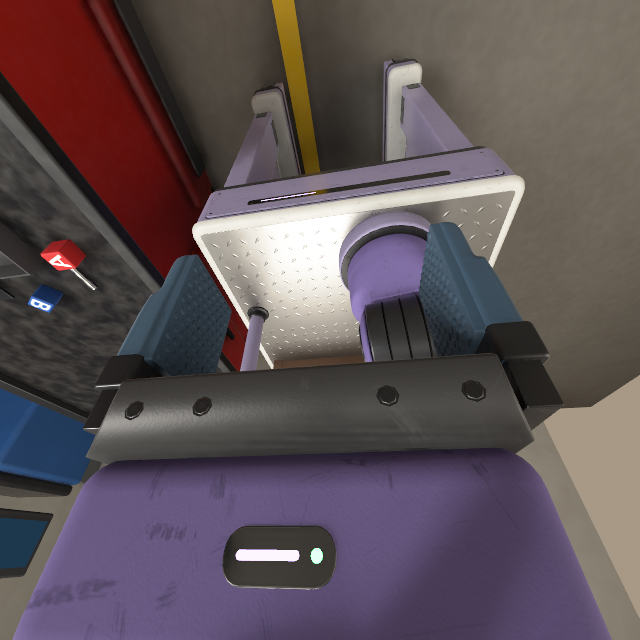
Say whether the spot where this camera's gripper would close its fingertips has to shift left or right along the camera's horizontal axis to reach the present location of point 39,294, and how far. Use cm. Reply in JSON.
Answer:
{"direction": "left", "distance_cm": 68.3}

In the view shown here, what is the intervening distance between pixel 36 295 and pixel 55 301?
0.036m

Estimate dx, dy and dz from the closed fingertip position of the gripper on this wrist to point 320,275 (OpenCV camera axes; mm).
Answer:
(3, -72, 465)

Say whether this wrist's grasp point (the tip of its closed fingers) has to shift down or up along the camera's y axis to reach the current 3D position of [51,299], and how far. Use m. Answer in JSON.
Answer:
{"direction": "up", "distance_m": 0.030}

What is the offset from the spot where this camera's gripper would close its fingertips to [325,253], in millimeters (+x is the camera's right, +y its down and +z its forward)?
(13, -108, 421)

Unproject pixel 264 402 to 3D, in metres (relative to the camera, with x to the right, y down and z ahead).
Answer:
(-0.013, 0.019, 0.066)

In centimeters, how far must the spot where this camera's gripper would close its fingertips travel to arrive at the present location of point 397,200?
40.3

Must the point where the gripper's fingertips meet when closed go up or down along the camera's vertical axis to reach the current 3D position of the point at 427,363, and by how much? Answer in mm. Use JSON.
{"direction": "down", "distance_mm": 31}

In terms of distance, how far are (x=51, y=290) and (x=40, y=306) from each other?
4.6cm

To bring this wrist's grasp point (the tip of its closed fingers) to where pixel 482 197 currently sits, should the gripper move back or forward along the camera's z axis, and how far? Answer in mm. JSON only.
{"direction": "forward", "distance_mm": 333}

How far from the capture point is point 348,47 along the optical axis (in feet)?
3.332

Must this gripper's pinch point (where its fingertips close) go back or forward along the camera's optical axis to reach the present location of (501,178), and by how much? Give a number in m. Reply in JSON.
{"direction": "forward", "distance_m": 0.318}

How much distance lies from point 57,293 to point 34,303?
5.0 centimetres

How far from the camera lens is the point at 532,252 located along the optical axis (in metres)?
1.721

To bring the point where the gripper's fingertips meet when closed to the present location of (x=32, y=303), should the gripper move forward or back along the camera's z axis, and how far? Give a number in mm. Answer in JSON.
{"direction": "forward", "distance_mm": 571}

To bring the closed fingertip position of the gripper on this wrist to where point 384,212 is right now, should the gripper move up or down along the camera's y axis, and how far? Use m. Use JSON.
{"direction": "up", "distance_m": 0.161}

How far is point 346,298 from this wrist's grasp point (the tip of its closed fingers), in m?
0.525

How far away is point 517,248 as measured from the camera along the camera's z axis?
1.698m

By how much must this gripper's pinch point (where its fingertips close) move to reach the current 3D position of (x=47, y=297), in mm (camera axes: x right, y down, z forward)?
(-673, -35, 574)

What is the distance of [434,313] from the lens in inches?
4.47
